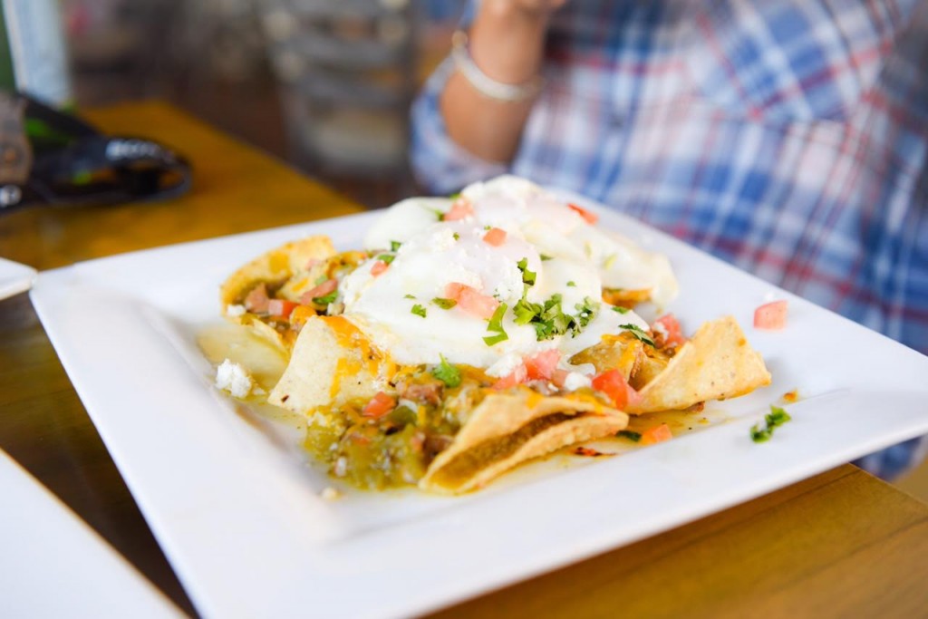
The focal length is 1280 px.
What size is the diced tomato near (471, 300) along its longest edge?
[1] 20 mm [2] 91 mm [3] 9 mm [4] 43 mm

[1]

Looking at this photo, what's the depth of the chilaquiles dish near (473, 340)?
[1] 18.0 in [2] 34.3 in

[1]

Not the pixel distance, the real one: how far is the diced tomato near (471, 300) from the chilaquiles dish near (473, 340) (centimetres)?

1.5 cm

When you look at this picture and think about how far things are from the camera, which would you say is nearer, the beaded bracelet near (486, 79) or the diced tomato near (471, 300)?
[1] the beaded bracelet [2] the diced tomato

[2]

